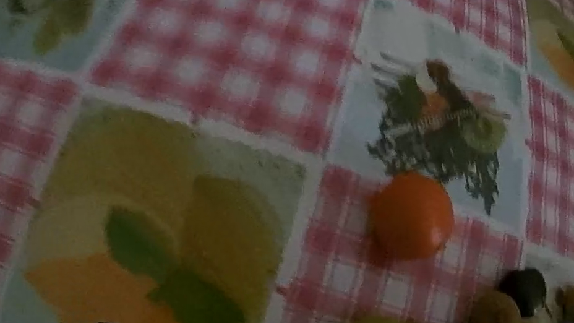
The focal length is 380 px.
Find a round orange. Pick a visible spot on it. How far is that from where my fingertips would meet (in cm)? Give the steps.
Where the fingertips would meet: at (279, 313), depth ≈ 13.1 cm
Round orange: at (412, 221), depth ≈ 14.6 cm
Ahead = object depth − fingertip depth = 14.6 − 13.1 = 1.5 cm
Right of the fingertips ≈ 5.3 cm
Down from the fingertips ≈ -3.2 cm
Distance = √(ahead² + right² + down²) = √(1.5² + 5.3² + (-3.2)²) = 6.4 cm
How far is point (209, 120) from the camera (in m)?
0.17
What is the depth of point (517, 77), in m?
0.21
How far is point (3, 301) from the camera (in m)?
0.14
